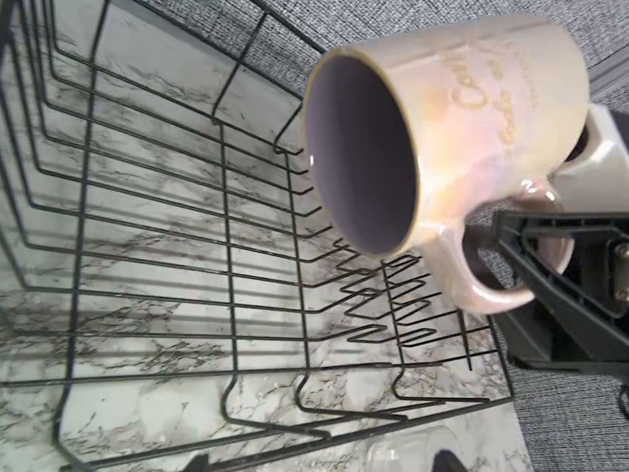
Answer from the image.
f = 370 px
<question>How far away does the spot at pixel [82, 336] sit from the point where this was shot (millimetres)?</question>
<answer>Around 234 mm</answer>
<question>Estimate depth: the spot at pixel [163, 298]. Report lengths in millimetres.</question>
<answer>Around 276 mm</answer>
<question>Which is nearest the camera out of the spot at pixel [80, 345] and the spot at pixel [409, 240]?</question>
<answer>The spot at pixel [409, 240]</answer>
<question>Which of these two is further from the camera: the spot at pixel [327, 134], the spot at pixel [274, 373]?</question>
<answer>The spot at pixel [274, 373]</answer>
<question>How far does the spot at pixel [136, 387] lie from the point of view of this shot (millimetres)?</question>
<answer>Around 244 mm</answer>
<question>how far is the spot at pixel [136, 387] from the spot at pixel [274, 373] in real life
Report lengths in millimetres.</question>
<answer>Around 116 mm</answer>
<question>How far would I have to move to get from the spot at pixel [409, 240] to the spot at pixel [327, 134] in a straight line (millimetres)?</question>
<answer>Around 62 mm</answer>
